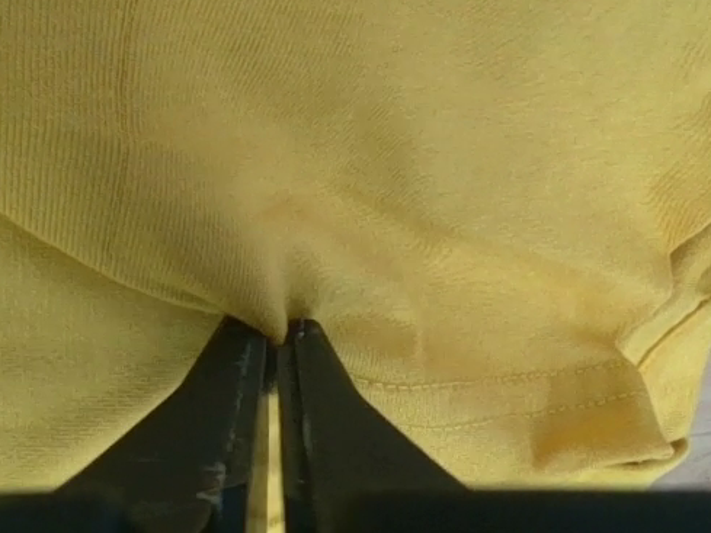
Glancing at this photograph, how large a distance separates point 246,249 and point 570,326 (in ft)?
0.26

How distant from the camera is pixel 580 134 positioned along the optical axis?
15.8 centimetres

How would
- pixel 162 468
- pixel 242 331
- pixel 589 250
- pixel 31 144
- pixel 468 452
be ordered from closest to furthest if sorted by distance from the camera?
pixel 162 468, pixel 31 144, pixel 242 331, pixel 589 250, pixel 468 452

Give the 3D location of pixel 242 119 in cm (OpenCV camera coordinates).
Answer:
(-1.5, -2.0, 12.4)

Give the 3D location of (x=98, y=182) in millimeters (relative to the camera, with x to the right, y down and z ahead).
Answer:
(-33, -11, 118)

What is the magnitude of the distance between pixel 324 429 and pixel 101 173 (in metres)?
0.05

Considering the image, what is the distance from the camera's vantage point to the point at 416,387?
178mm

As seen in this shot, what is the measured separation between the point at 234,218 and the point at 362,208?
0.075 ft

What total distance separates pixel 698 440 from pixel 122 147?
0.22 metres

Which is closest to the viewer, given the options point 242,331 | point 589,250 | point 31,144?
point 31,144

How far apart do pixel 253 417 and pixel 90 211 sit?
1.45 inches

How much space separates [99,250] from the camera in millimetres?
125

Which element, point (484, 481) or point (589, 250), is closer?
point (589, 250)

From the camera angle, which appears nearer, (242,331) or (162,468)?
(162,468)

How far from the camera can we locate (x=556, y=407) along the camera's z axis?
7.98 inches

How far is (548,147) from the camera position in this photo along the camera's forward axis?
0.513 feet

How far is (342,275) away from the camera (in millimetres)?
147

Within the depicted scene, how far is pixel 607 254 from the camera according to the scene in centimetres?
17.8

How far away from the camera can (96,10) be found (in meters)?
0.10

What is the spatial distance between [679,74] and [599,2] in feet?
0.08

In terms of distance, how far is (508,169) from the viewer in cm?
15.4

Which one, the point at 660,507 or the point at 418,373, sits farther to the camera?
the point at 418,373

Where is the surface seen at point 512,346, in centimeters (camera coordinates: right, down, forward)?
(3.0, 1.5, 18.5)
